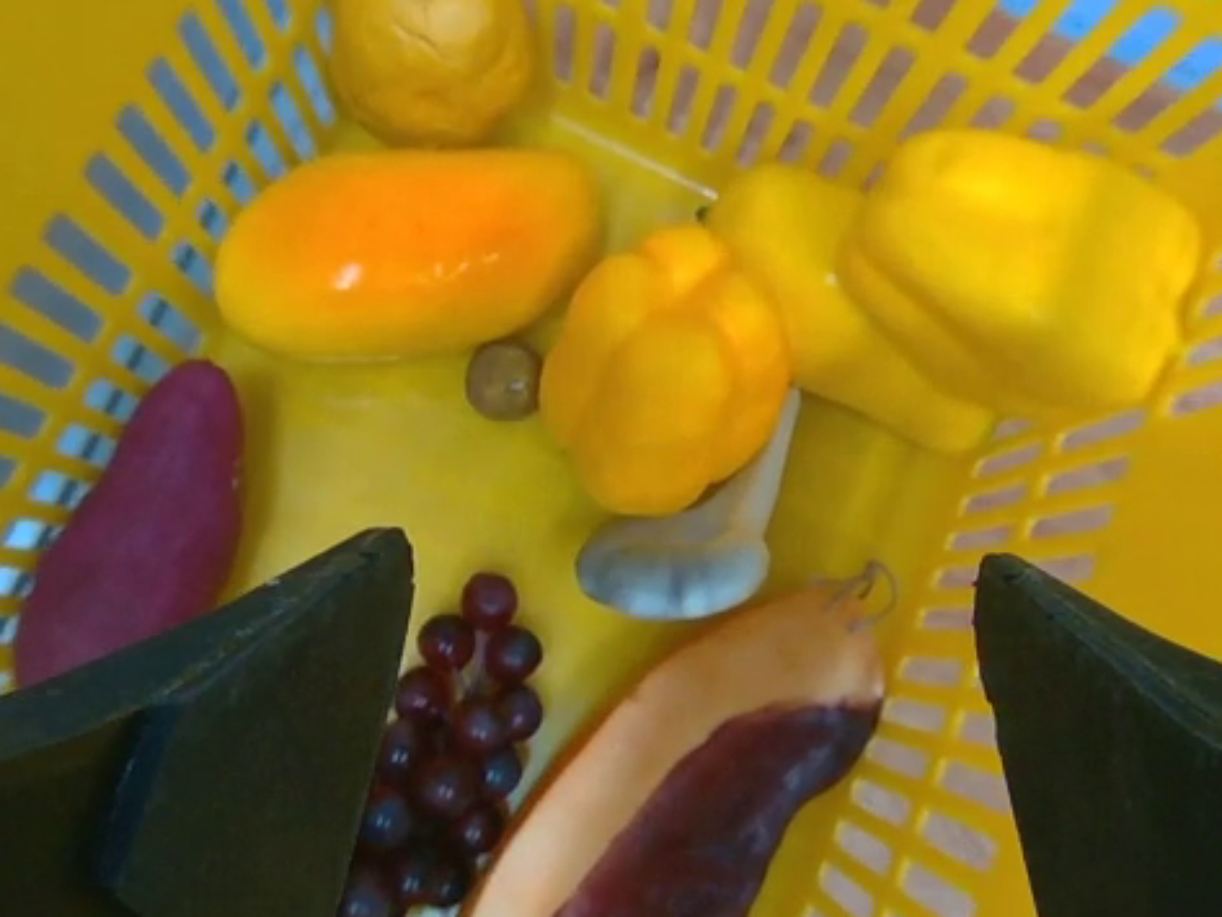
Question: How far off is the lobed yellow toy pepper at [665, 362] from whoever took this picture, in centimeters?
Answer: 27.7

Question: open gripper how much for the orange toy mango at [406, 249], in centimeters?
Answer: 6.4

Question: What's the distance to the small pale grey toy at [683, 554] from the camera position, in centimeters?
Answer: 30.8

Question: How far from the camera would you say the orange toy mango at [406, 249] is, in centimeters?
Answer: 30.0

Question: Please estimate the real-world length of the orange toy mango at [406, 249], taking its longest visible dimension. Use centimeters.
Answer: 11.4

